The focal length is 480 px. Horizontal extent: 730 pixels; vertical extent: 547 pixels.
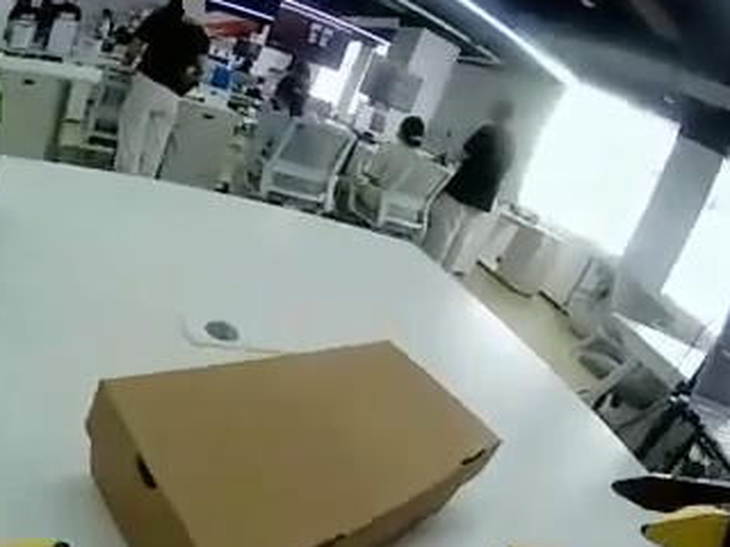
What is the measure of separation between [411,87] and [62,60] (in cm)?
349.6

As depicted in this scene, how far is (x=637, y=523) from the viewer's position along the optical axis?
0.539m

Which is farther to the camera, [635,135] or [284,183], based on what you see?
[635,135]

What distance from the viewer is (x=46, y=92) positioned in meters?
2.286

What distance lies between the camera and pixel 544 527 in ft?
1.491

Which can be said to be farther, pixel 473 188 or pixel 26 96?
pixel 473 188

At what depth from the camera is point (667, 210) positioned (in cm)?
393.4

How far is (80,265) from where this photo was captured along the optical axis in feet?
1.761

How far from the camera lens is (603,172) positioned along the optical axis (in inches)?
174.19

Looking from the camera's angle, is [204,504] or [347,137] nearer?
[204,504]

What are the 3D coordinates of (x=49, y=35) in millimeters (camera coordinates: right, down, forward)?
(-3075, -2606, 3721)

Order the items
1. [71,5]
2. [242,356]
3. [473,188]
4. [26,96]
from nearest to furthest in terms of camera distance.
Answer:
[242,356]
[26,96]
[473,188]
[71,5]

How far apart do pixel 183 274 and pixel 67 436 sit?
346mm

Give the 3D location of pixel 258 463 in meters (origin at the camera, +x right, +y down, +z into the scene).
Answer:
(-0.059, 0.110, 0.256)

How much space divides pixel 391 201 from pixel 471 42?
126.67 inches

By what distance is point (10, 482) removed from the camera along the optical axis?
0.789 feet

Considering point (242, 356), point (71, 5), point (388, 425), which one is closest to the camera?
point (388, 425)

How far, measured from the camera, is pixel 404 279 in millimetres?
1017

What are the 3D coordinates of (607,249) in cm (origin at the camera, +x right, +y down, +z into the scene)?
(241.7, -29.0, 433.2)

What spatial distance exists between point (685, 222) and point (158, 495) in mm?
4819

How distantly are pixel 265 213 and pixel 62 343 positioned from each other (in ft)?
2.231

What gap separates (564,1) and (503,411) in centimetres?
432.2

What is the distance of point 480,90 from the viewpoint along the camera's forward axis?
17.924 feet
